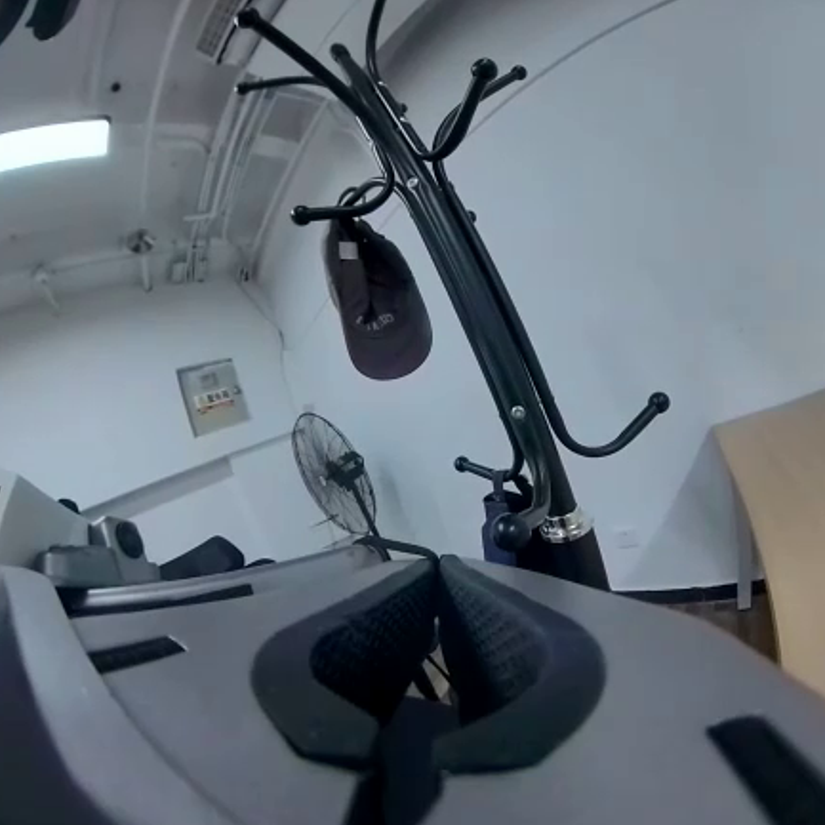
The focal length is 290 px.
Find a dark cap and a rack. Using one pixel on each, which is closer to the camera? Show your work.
Dark cap: pixel (385, 324), depth ≈ 45.9 cm
Rack: pixel (412, 168), depth ≈ 23.7 cm
Comparison: 23.7 < 45.9
Closer: rack
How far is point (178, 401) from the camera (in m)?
1.735
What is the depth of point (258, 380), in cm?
218.3
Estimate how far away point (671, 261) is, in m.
0.673
